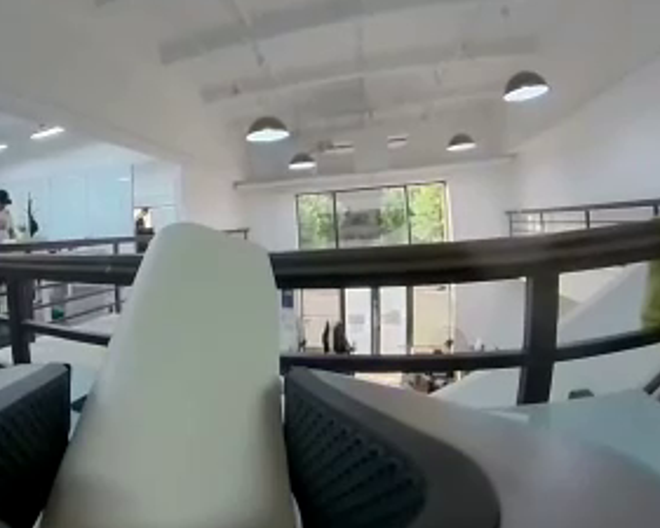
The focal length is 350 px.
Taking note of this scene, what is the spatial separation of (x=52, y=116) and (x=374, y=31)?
161.01 inches

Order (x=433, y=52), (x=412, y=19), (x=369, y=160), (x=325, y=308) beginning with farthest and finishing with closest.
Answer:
1. (x=325, y=308)
2. (x=369, y=160)
3. (x=433, y=52)
4. (x=412, y=19)

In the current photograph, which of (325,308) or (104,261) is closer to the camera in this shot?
(104,261)

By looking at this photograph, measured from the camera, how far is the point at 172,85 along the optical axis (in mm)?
4525

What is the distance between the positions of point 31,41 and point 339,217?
561.5cm

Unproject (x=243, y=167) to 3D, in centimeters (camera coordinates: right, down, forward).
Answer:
(-163.5, -189.0, 673.8)

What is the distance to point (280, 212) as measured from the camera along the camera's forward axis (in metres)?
6.761

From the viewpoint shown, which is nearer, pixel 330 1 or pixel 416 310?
pixel 330 1

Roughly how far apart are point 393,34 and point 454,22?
813mm

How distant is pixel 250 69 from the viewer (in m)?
4.687

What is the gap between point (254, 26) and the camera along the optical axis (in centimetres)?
380.4

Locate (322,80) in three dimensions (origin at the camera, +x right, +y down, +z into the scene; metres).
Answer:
(0.038, -2.671, 4.990)

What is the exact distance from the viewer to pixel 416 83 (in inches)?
220.17

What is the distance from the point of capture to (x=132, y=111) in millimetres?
3813

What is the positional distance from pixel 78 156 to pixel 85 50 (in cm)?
248.4

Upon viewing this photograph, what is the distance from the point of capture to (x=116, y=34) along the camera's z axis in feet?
10.332

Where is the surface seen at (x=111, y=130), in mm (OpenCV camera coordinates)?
(-2515, -1582, 3450)

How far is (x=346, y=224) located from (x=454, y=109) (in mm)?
2800

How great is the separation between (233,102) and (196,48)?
160.9cm

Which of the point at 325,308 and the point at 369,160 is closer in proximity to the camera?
the point at 369,160

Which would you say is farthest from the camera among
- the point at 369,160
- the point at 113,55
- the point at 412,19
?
the point at 369,160

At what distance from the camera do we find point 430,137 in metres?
6.359

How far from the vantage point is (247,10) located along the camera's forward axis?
11.704 feet
